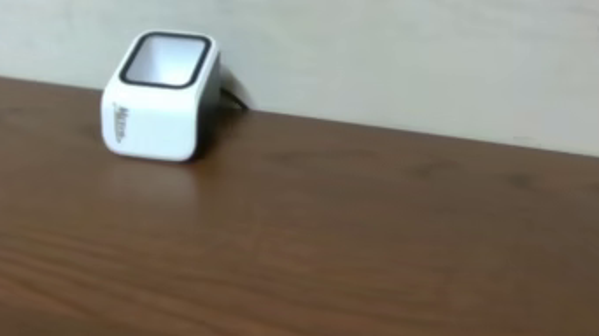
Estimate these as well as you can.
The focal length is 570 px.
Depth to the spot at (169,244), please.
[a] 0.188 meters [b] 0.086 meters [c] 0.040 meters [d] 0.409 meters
d
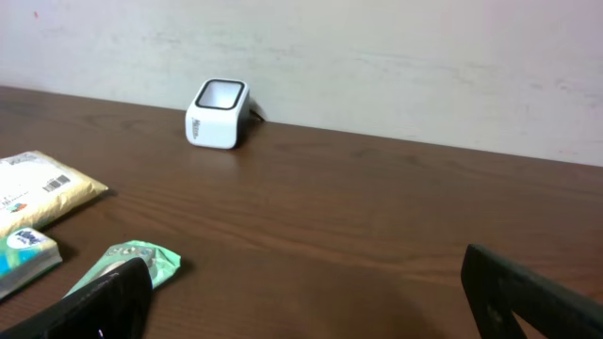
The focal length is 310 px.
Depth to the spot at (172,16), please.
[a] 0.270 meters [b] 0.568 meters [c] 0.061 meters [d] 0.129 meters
b
